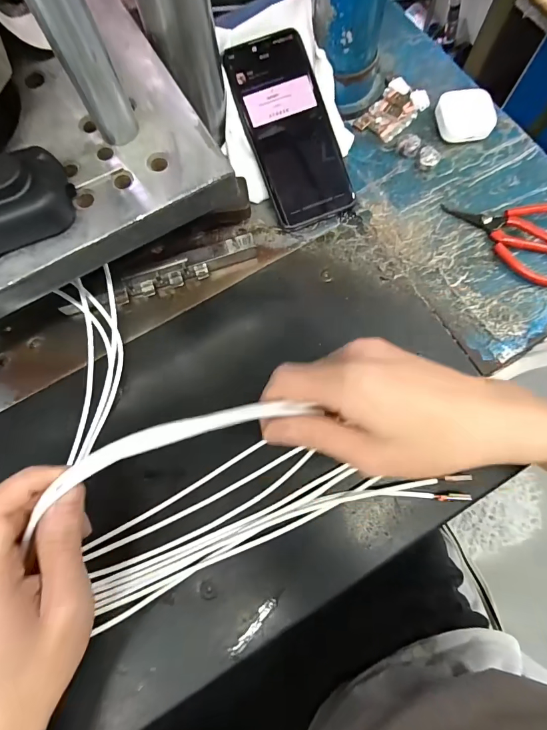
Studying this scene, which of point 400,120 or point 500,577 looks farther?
point 500,577

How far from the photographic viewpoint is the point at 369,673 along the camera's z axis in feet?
1.373

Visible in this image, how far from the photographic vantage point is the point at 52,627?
19.4cm

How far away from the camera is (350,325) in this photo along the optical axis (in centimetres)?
32.9

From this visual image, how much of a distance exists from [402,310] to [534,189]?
17.4cm

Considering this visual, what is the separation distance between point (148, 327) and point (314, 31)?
11.65 inches

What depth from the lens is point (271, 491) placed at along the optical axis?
296mm

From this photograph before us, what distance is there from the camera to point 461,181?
35.8cm

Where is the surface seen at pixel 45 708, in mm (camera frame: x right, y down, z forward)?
(-119, 178, 198)

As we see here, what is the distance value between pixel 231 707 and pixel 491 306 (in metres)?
0.529

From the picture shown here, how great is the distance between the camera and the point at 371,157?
0.365 metres

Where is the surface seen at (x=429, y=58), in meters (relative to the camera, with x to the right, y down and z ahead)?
(0.162, -0.320, 0.389)

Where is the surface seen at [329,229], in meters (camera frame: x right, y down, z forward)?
(0.052, -0.126, 0.349)

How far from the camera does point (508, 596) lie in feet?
2.666

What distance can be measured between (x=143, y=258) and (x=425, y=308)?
0.847 ft

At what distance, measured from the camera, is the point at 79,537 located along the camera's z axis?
8.50 inches

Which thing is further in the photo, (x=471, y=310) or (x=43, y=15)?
(x=471, y=310)

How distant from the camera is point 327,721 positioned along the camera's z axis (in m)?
0.400

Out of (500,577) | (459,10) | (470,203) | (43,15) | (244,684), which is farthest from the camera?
(459,10)

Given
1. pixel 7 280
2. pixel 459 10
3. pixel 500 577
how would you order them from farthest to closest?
1. pixel 459 10
2. pixel 500 577
3. pixel 7 280

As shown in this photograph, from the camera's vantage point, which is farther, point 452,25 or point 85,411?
point 452,25

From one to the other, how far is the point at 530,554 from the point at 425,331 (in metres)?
0.874

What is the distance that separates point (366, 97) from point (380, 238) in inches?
6.16
